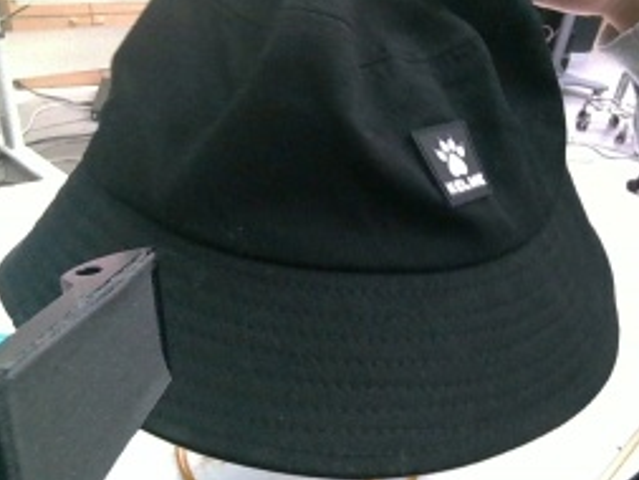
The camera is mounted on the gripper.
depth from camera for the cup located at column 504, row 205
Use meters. I can't find the cup in this picture.
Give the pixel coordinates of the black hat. column 339, row 193
